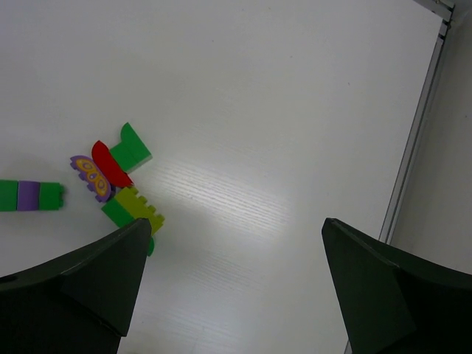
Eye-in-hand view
Q: Camera distance of the green brick at 9,187? Measure in mm. No need to be exact.
A: 287 millimetres
Q: how big is the purple brick at 28,189 lengthwise
Measure in mm. No need to be exact.
A: 30 millimetres
Q: Depth estimate for the purple brick at 28,189, please. Measure in mm. No need to be exact.
A: 298 millimetres
Q: Work out how far the purple brick at 28,189 is from the green brick at 9,187. Measure in mm. No need to be exact.
A: 16 millimetres
